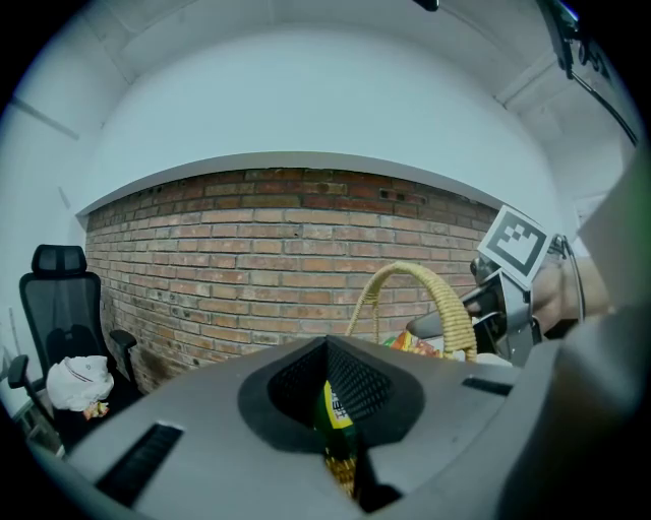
Question: Which is closer to where the photo was taken from, the point at 273,124 or the point at 319,344?
Answer: point at 319,344

Question: Length of the straight line joining the point at 399,249 and the point at 273,124 (cm)?
Answer: 65.2

Question: For this image, determine the depth of the point at 358,201. Use cm.
Answer: 56.8

Question: depth of the point at 391,220
Use cm.
Answer: 57.6

Question: How far does the point at 251,313 sit from the point at 345,181 (cm)?
Answer: 62.6

Question: How far does the point at 345,181 lie from the point of view of this shot (cm)?
Answer: 56.5

Question: The point at 358,201 to the point at 391,220, how far (cm)?
Answer: 15.2

Question: Where along the depth axis is the point at 251,313, counting from the camera (cm)?
Answer: 53.4

